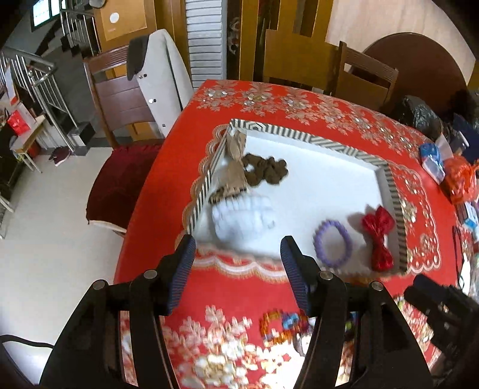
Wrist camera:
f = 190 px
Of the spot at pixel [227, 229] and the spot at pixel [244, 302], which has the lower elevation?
The spot at pixel [244, 302] is lower.
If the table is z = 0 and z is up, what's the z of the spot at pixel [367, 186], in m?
It's 0.000 meters up.
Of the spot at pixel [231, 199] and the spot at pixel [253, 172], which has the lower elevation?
The spot at pixel [253, 172] is lower.
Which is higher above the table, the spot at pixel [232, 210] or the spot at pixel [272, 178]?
It's the spot at pixel [232, 210].
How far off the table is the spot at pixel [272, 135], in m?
It's 0.017 meters up.
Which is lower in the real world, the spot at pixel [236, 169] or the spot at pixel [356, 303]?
It's the spot at pixel [236, 169].
